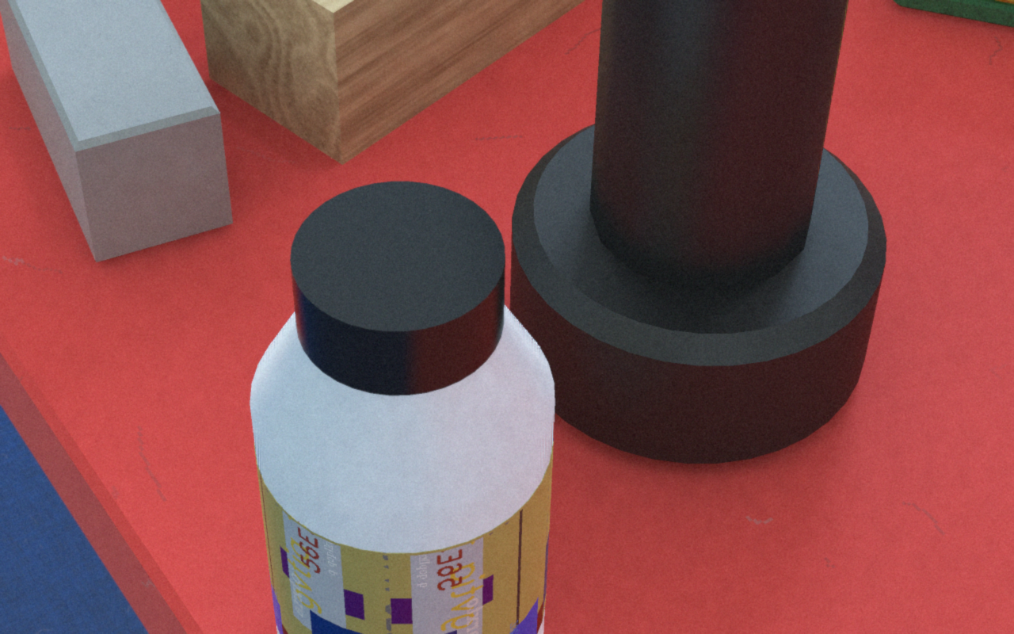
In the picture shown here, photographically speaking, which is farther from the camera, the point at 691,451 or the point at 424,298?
the point at 691,451

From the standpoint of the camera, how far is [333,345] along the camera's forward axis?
271mm

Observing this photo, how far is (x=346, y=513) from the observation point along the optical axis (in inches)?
11.12

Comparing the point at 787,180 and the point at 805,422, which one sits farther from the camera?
the point at 805,422

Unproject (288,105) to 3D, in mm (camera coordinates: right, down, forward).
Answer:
(-48, -46, 432)

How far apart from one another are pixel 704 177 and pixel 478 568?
8.3cm

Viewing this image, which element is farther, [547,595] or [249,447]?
[249,447]

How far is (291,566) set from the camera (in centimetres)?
30.2

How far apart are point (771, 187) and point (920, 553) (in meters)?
0.07

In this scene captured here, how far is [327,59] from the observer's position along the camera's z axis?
411 mm

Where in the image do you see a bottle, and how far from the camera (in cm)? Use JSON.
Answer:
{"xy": [404, 426], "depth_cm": 27.6}

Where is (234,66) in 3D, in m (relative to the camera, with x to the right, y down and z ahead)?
(-0.061, -0.056, 0.439)

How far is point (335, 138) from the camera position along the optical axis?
1.397 ft

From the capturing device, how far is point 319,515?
28.6cm

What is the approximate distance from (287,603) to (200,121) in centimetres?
11.9

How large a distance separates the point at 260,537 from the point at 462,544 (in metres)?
0.08

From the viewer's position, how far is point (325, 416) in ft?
0.91

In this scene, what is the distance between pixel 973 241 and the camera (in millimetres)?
416
